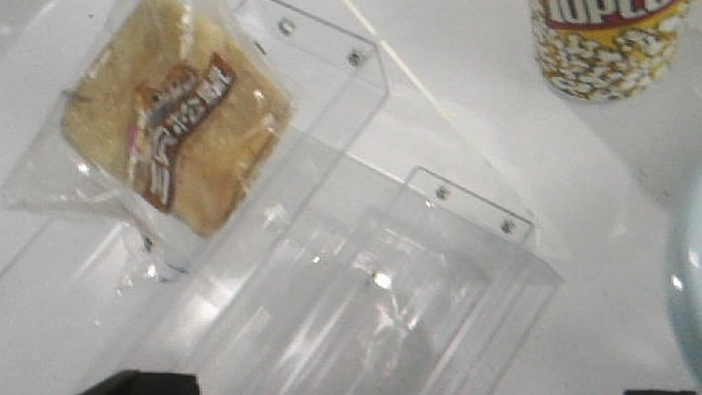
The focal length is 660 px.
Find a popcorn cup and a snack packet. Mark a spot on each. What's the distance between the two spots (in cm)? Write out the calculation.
Popcorn cup: pixel (605, 35), depth ~ 36.4 cm
Snack packet: pixel (159, 140), depth ~ 24.3 cm
Gap across the image ~ 21.4 cm
Depth gap = 36.4 - 24.3 = 12.1 cm
Total distance = sqrt(gap across the image**2 + depth gap**2) = sqrt(21.4**2 + 12.1**2) = 24.6 cm
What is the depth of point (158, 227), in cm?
26.7
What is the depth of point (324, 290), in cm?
39.7
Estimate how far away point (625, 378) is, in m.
0.347
